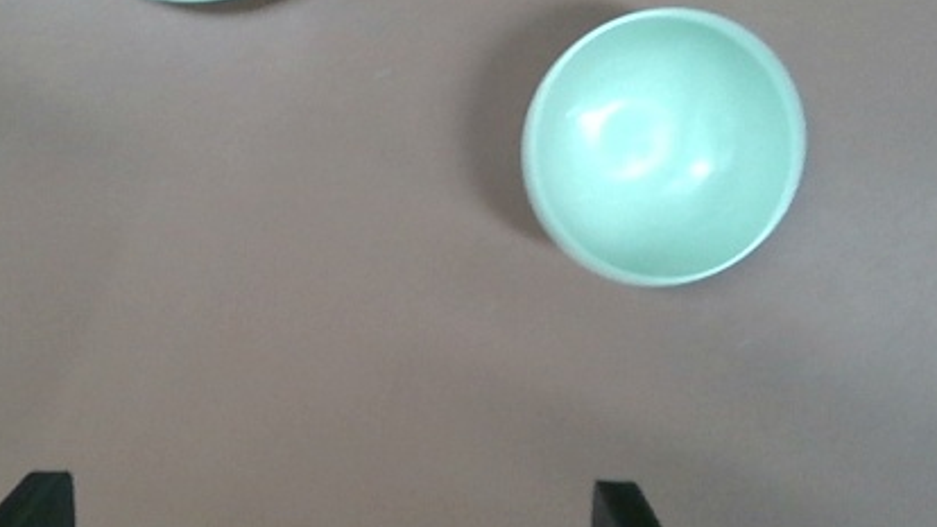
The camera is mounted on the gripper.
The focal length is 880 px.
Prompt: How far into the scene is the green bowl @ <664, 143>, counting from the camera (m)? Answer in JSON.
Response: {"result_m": 0.472}

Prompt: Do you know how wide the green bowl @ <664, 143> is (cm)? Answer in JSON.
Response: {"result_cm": 14.0}

